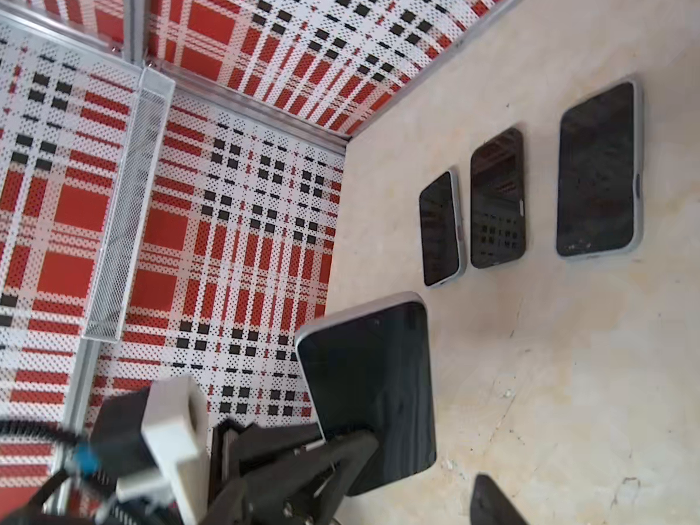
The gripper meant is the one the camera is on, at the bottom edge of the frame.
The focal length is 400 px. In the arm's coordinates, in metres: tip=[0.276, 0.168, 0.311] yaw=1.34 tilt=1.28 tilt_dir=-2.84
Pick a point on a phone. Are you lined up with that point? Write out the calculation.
Phone: pixel (602, 127)
Where the gripper would land if lowered vertically: (350, 504)
Error right in the picture ≈ -0.009 m, after correcting for the viewing angle (in raw pixels, the point is right of the landing spot)
Error up in the picture ≈ 0.287 m
Picture right, in the arm's axes = (cos(yaw), sin(yaw)) = (cos(1.34), sin(1.34)) = (0.229, 0.973)
Picture up, in the arm's axes = (-sin(yaw), cos(yaw)) = (-0.973, 0.229)
Move = error right · picture right + error up · picture up = -0.009 · (0.229, 0.973) + 0.287 · (-0.973, 0.229) = (-0.281, 0.057) m
Goal = tip + move = (0.276, 0.168) + (-0.281, 0.057) = (-0.005, 0.225) m
Distance to move = √((-0.281)² + 0.057²) = 0.287 m
Lined up (within 0.02 m)? 0.287 ≥ 0.02, so no
